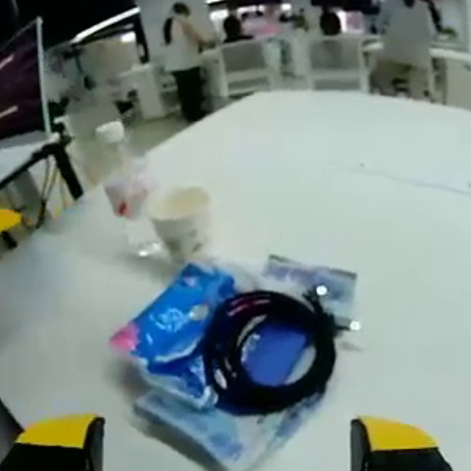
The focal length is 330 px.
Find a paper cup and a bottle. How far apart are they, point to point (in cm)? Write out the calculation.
Paper cup: pixel (188, 232), depth ≈ 35.5 cm
Bottle: pixel (128, 185), depth ≈ 37.4 cm
Difference across the image ≈ 9.4 cm
Depth difference = 37.4 - 35.5 = 1.9 cm
Distance = sqrt(difference across the image^2 + depth difference^2) = sqrt(9.4^2 + 1.9^2) = 9.6 cm
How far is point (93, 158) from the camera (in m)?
3.081
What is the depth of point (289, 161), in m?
0.587
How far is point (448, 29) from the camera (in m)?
2.942
